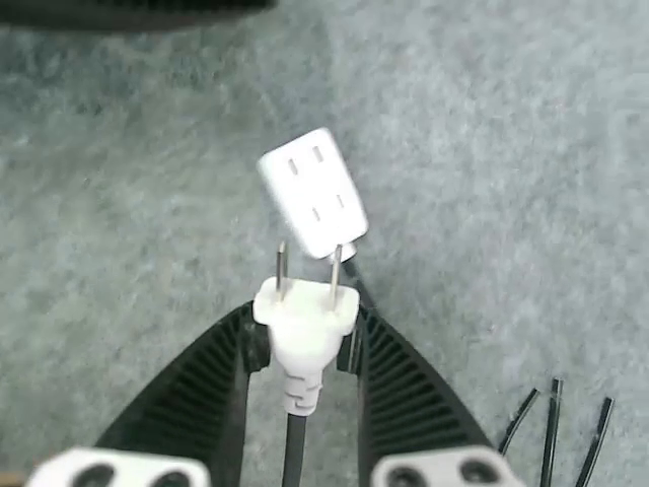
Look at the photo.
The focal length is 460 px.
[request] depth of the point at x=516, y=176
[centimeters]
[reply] 24 centimeters.
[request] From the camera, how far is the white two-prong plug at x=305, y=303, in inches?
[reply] 5 inches.
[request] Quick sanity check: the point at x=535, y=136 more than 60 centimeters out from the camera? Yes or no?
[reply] No.
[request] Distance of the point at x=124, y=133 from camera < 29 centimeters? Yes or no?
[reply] Yes.
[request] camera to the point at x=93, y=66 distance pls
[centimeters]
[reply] 18 centimeters.
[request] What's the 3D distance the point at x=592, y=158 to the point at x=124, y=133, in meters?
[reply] 0.24 meters.
